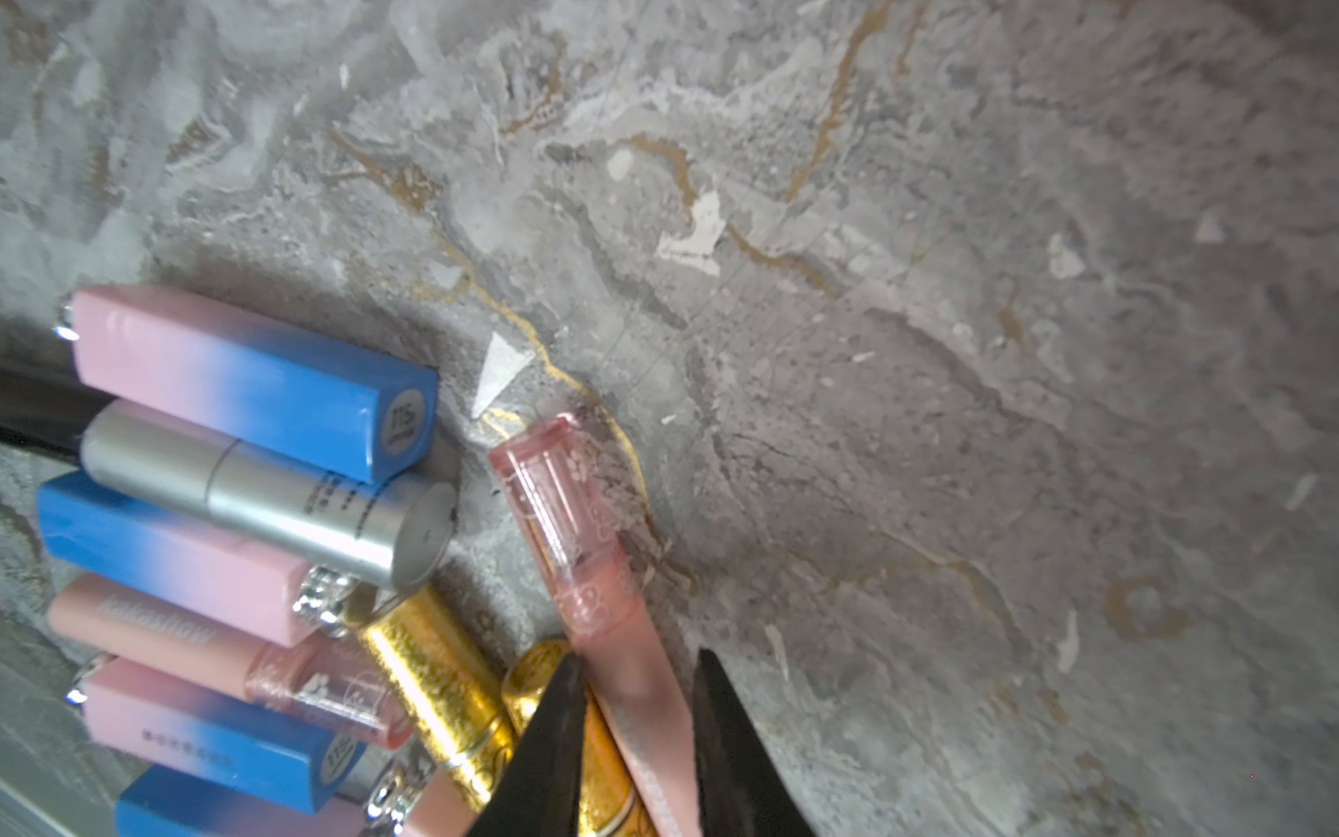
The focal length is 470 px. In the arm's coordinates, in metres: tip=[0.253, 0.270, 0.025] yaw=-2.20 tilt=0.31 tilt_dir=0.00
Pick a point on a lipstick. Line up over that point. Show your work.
Lipstick: pixel (318, 681)
Going straight down, the gripper lands at: (645, 679)
Offset right in the image ≈ -0.083 m
Offset up in the image ≈ -0.017 m
Image right, in the arm's axes = (cos(yaw), sin(yaw)) = (cos(-2.20), sin(-2.20)) = (-0.589, -0.808)
Image up, in the arm's axes = (-sin(yaw), cos(yaw)) = (0.808, -0.589)
Move = offset right × image right + offset up × image up = -0.083 × (-0.589, -0.808) + (-0.017) × (0.808, -0.589) = (0.035, 0.077) m
New position = tip + move = (0.253, 0.270) + (0.035, 0.077) = (0.288, 0.347) m
Distance to move = √(0.035² + 0.077²) = 0.085 m
Lined up before moving (within 0.02 m)? 0.085 ≥ 0.02, so no
